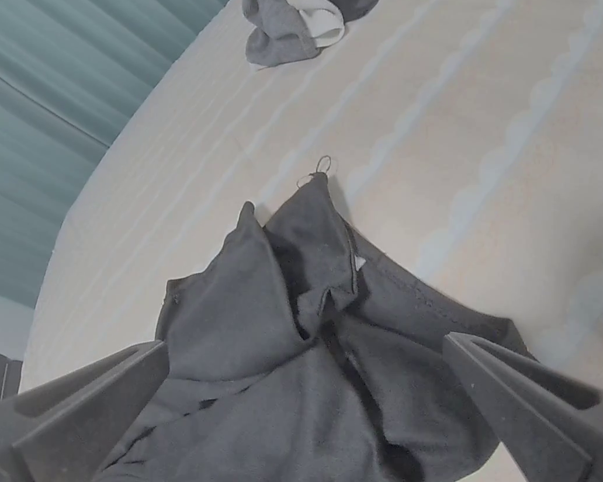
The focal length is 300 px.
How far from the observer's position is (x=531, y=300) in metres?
0.12

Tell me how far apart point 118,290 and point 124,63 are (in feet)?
4.54

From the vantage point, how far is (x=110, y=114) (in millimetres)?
1354

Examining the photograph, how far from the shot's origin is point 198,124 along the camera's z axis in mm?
466

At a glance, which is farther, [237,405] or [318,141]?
[318,141]

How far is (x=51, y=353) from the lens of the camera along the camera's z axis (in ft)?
1.90

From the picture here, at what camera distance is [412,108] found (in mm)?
200

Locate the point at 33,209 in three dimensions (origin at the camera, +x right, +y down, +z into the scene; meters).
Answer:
(-1.663, -0.134, 1.485)

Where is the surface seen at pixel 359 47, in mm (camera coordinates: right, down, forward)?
(61, -197, 270)

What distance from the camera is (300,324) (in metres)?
0.15

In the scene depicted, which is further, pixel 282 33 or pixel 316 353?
pixel 282 33

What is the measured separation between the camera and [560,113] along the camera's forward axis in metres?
0.13

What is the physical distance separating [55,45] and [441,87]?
5.707 ft

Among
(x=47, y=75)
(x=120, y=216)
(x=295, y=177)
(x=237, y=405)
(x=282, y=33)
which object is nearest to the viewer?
(x=237, y=405)

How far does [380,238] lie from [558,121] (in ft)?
0.41

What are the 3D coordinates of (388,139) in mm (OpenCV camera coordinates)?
(63, -71, 205)

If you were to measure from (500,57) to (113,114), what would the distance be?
1.74m

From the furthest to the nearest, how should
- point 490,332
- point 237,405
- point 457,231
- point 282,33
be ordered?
point 282,33, point 237,405, point 457,231, point 490,332

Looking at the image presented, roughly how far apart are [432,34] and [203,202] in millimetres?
295

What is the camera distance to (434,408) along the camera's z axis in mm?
123

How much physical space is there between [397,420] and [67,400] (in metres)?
0.13

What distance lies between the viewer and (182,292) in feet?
0.89

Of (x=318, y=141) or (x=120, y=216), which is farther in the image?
(x=120, y=216)
